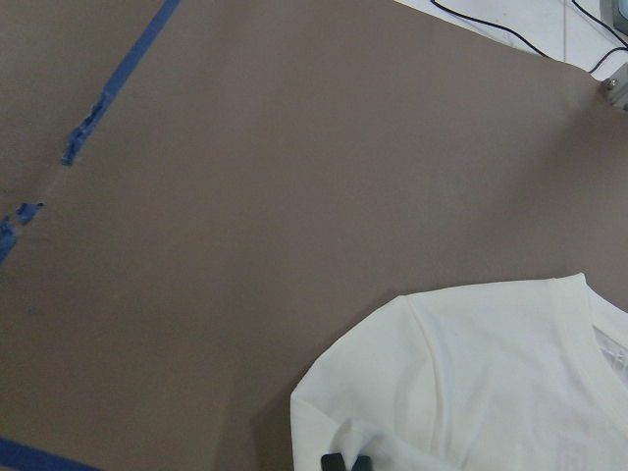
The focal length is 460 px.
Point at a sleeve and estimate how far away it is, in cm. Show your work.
Position in the image: (365, 399)
Opposite edges: (290, 405), (435, 381)
Apparent size = √((435 − 290)² + (405 − 381)²) = 147 px
Actual size ≈ 8.4 cm
Distance from the camera = focal length × actual size ÷ apparent size = 460 × 8.4 ÷ 147 = 26.3 cm
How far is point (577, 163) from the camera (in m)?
0.36
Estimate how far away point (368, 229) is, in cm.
29.2
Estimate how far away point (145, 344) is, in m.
0.23
